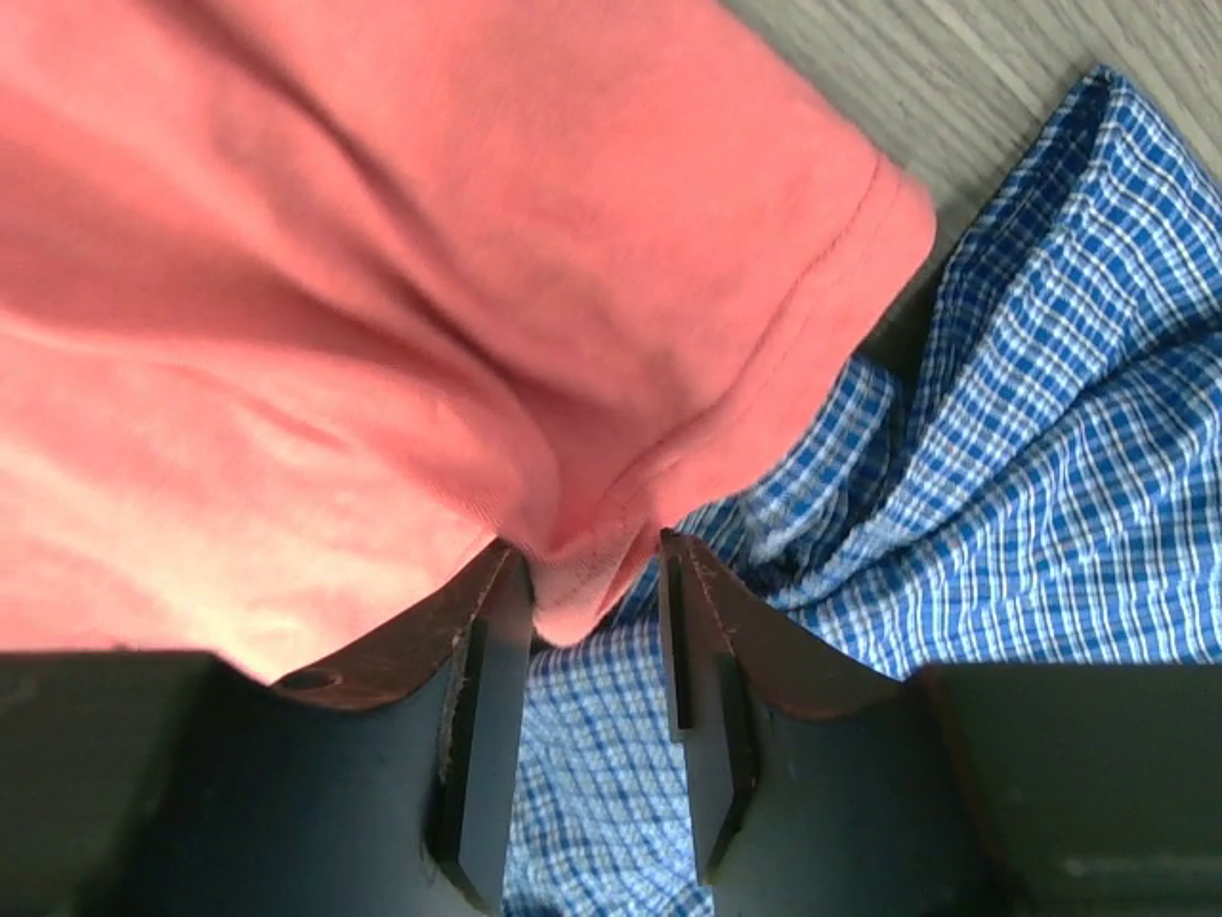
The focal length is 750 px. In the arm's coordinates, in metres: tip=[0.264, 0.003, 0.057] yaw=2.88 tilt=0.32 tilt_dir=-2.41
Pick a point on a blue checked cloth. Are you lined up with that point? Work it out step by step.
Blue checked cloth: pixel (1024, 511)
Where the gripper would land: (586, 493)
Offset right in the picture: about 0.104 m
Offset up in the picture: about -0.011 m
Picture right, in the arm's axes = (cos(yaw), sin(yaw)) = (cos(2.88), sin(2.88)) = (-0.966, 0.259)
Picture up, in the arm's axes = (-sin(yaw), cos(yaw)) = (-0.259, -0.966)
Move = offset right * picture right + offset up * picture up = 0.104 * (-0.966, 0.259) + (-0.011) * (-0.259, -0.966) = (-0.098, 0.038) m
Goal = tip + move = (0.264, 0.003) + (-0.098, 0.038) = (0.166, 0.041) m
Length of the move = sqrt((-0.098)^2 + 0.038^2) = 0.105 m
Lined up (within 0.02 m)? 0.105 >= 0.02, so no
